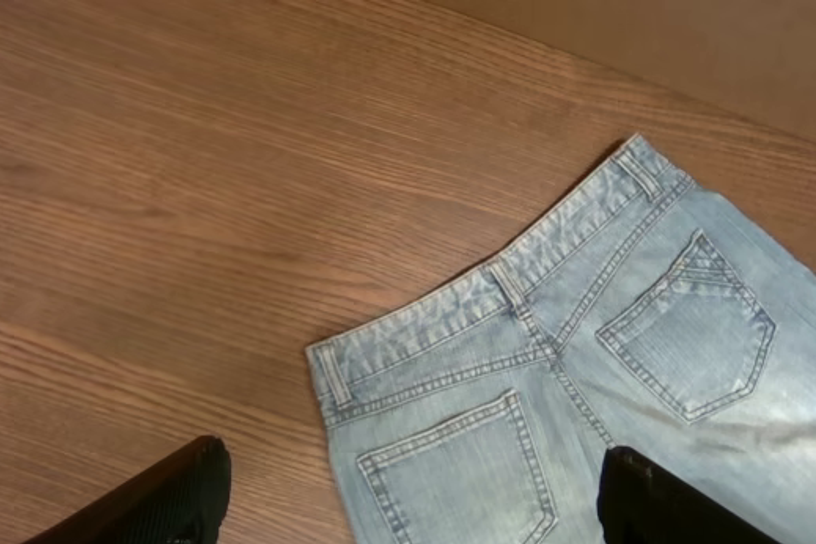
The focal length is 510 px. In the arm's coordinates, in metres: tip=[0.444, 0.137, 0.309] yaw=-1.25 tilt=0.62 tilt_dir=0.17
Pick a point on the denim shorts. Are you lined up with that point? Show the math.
Denim shorts: at (642, 332)
Spot straight below the gripper: (373, 386)
Offset right in the image ~ 0.225 m
Offset up in the image ~ 0.045 m
Image right, in the arm's axes = (cos(yaw), sin(yaw)) = (cos(-1.25), sin(-1.25)) = (0.315, -0.949)
Image up, in the arm's axes = (-sin(yaw), cos(yaw)) = (0.949, 0.315)
Move = offset right * image right + offset up * image up = 0.225 * (0.315, -0.949) + 0.045 * (0.949, 0.315) = (0.114, -0.199) m
Target = tip + move = (0.444, 0.137) + (0.114, -0.199) = (0.558, -0.062) m
Distance to move = sqrt(0.114**2 + (-0.199)**2) = 0.229 m
Lined up (within 0.02 m)? 0.229 >= 0.02, so no
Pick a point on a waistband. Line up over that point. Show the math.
Waistband: at (362, 352)
Spot straight below the gripper: (373, 386)
Offset right in the image ~ -0.010 m
Offset up in the image ~ 0.025 m
Image right, in the arm's axes = (cos(yaw), sin(yaw)) = (cos(-1.25), sin(-1.25)) = (0.315, -0.949)
Image up, in the arm's axes = (-sin(yaw), cos(yaw)) = (0.949, 0.315)
Move = offset right * image right + offset up * image up = -0.010 * (0.315, -0.949) + 0.025 * (0.949, 0.315) = (0.021, 0.017) m
Target = tip + move = (0.444, 0.137) + (0.021, 0.017) = (0.465, 0.154) m
Distance to move = sqrt(0.021**2 + 0.017**2) = 0.027 m
Lined up before moving (within 0.02 m)? 0.027 >= 0.02, so no
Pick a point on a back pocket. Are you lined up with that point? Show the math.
Back pocket: at (691, 337)
Spot straight below the gripper: (373, 386)
Offset right in the image ~ 0.268 m
Offset up in the image ~ 0.043 m
Image right, in the arm's axes = (cos(yaw), sin(yaw)) = (cos(-1.25), sin(-1.25)) = (0.315, -0.949)
Image up, in the arm's axes = (-sin(yaw), cos(yaw)) = (0.949, 0.315)
Move = offset right * image right + offset up * image up = 0.268 * (0.315, -0.949) + 0.043 * (0.949, 0.315) = (0.125, -0.241) m
Target = tip + move = (0.444, 0.137) + (0.125, -0.241) = (0.569, -0.104) m
Distance to move = sqrt(0.125**2 + (-0.241)**2) = 0.271 m
Lined up (within 0.02 m)? 0.271 >= 0.02, so no
